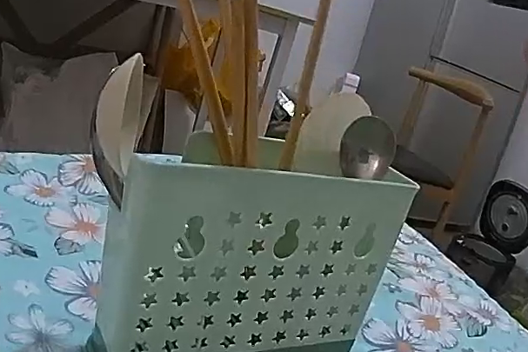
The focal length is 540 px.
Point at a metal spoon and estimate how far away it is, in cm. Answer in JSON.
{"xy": [367, 142], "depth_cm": 34.8}
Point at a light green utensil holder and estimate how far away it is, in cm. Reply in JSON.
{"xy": [231, 275], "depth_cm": 29.7}
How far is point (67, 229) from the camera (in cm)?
44.6
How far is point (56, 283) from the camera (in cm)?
36.8
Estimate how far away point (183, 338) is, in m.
0.305
